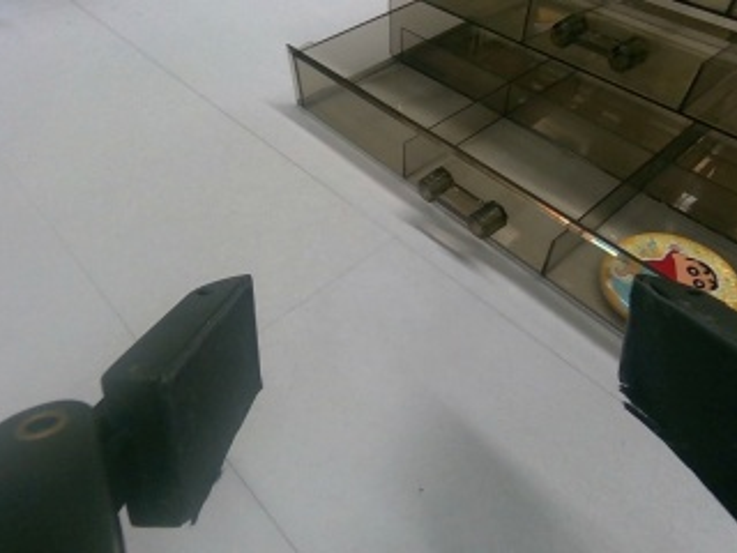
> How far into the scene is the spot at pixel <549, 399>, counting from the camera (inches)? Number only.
5.8
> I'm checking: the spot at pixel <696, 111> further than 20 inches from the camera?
No.
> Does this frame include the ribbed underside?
No.
